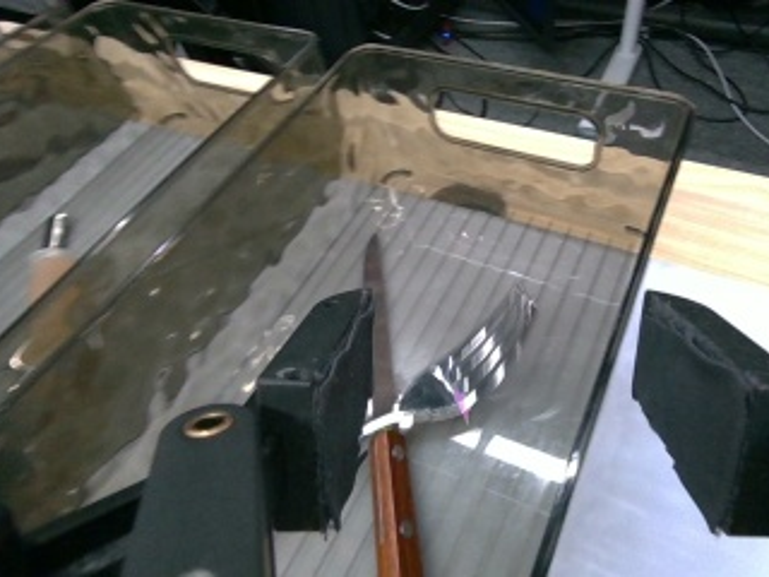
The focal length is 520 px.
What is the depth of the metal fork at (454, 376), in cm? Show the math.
True size ≈ 2.5 cm
Endpoints: (440, 359), (477, 403)
Size in the image = √((477 − 440)² + (403 − 359)²) = 57 px
Distance from the camera = focal length × true size ÷ size in the image = 520 × 2.5 ÷ 57 = 22.8 cm
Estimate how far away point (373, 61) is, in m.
0.24
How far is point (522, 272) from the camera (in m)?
0.25
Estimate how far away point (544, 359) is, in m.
0.22
